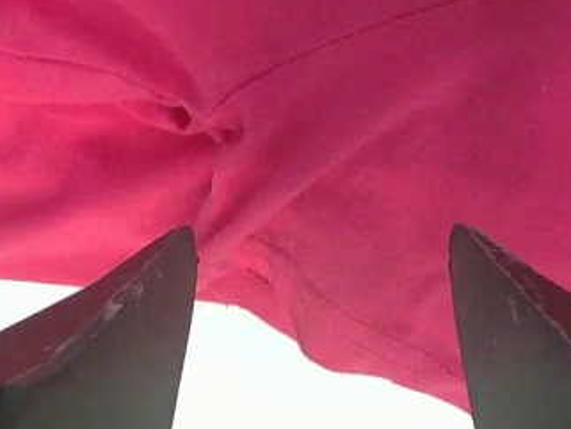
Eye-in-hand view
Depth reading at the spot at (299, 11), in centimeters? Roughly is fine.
14
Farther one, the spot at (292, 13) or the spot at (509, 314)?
spot at (292, 13)
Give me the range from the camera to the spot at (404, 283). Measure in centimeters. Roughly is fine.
17
